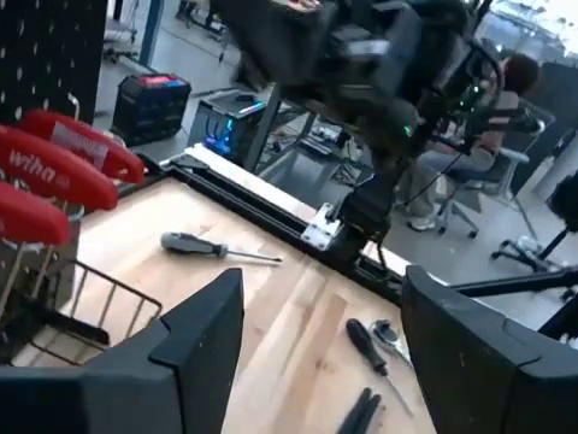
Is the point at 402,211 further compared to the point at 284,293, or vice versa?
the point at 402,211

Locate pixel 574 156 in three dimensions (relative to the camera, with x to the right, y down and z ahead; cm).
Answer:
(355.4, -75.5, 480.5)

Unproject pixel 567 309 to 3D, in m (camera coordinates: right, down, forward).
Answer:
(0.443, 0.147, 0.613)

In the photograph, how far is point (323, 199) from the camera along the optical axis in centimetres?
254.0

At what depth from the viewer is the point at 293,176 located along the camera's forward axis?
8.703 ft

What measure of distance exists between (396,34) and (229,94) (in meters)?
2.242

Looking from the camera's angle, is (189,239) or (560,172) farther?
(560,172)

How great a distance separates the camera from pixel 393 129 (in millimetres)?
334

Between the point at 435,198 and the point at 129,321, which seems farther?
the point at 435,198

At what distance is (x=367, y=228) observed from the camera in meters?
0.655

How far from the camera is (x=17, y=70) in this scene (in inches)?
8.86

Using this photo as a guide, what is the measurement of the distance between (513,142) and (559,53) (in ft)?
7.248

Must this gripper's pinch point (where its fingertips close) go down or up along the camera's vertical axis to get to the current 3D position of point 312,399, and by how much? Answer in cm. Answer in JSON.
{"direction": "down", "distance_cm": 20.1}

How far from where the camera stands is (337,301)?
645 millimetres

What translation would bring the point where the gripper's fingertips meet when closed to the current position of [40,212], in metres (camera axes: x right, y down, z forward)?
(-0.120, -0.022, 0.061)

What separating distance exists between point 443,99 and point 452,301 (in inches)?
12.60

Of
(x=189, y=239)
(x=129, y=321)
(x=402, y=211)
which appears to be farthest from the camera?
(x=402, y=211)

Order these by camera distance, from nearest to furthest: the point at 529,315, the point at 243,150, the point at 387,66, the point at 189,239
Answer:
the point at 387,66 < the point at 189,239 < the point at 243,150 < the point at 529,315

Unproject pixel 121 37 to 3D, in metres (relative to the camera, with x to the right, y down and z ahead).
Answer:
(-1.572, -1.673, 3.638)

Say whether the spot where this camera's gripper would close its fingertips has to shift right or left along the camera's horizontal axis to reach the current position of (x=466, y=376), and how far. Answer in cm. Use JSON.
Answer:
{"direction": "right", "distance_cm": 2.3}

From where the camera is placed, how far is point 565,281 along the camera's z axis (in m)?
0.596

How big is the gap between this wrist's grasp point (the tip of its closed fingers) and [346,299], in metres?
0.571

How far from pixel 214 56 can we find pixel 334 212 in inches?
176.19

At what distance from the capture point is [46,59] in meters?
0.244

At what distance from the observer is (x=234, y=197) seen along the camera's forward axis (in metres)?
0.765

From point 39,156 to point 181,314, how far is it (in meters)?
0.174

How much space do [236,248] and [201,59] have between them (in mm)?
4287
